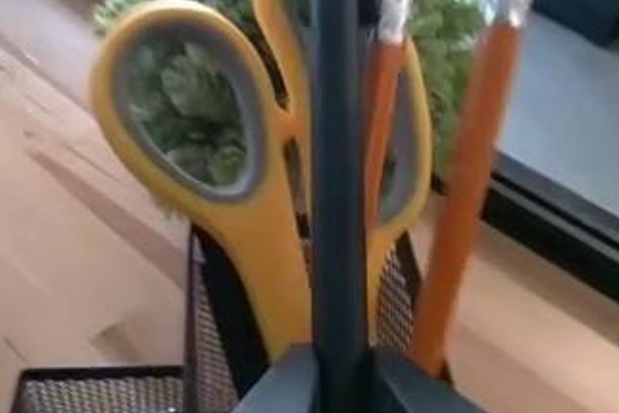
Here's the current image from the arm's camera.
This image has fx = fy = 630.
- hey which is nearer the gripper tips, the yellow-handled scissors at column 220, row 133 or the dark pen at column 333, row 150? Reply in plain English.
- The dark pen is the nearer one.
